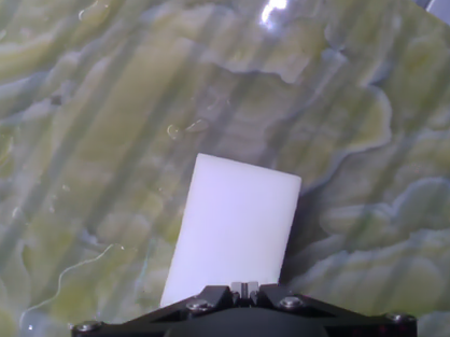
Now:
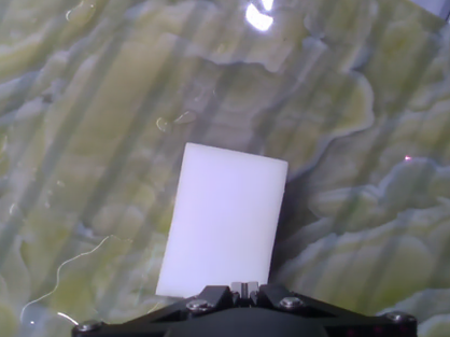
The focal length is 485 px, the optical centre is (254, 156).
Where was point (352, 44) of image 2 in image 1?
[372, 58]
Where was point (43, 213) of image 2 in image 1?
[47, 218]
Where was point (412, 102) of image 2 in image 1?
[431, 121]
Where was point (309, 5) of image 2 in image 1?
[330, 16]
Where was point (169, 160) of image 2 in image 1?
[178, 170]
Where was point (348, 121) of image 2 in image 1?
[364, 136]
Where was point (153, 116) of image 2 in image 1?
[164, 123]
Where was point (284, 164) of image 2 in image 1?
[297, 179]
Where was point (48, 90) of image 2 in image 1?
[58, 92]
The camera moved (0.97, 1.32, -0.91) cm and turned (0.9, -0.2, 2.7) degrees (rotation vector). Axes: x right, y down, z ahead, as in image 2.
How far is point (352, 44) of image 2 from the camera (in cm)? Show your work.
Match in image 1: (372, 58)
Lens distortion: small
Corrected for the turn = (372, 58) rotated by (-0.9, 0.2, -2.7) degrees = (369, 60)
Parallax in x = 369 − 352 = 17 px
Pixels from centre = 369 − 254 = 115 px
Depth = (focal length × move right − pixels from centre × move ahead) / parallax = (485 × 0.97 − 115 × (-0.91)) / 17 = (470.45 − (-104.65)) / 17 = 575.1 / 17 = 33.8 cm
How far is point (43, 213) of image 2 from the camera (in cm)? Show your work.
Match in image 1: (47, 218)
Lens distortion: small
Corrected for the turn = (47, 218) rotated by (-0.9, 0.2, -2.7) degrees = (52, 235)
Parallax in y = 235 − 213 = 22 px
Pixels from centre = 235 − 156 = 79 px
Depth = (focal length × move down − pixels from centre × move ahead) / parallax = (485 × 1.32 − 79 × (-0.91)) / 22 = (640.2 − (-71.89)) / 22 = 712.09 / 22 = 32.4 cm
